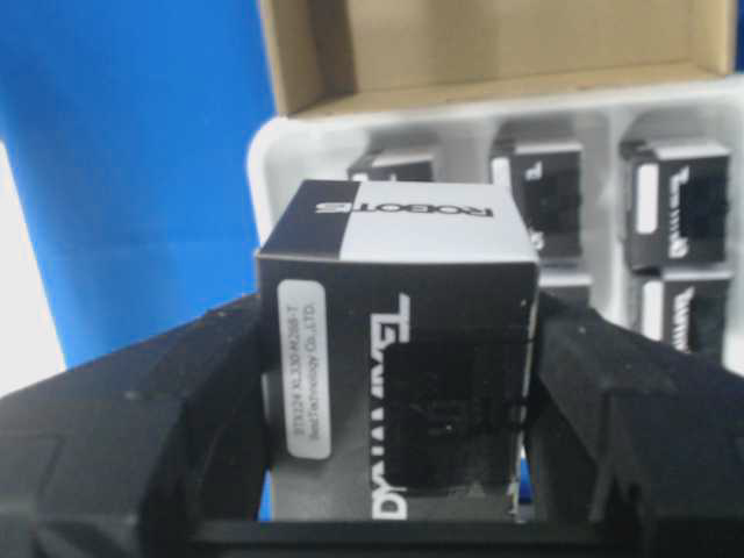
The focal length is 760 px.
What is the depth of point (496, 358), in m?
0.123
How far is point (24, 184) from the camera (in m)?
0.499
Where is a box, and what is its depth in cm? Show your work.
Pixel: (399, 285)
Edges: (265, 351), (529, 351)
Size in pixels = 529 − 265 = 264 px
Real size ≈ 4.4 cm
Depth = focal length × real size ÷ size in pixels = 760 × 4.4 ÷ 264 = 12.7 cm
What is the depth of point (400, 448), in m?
0.131
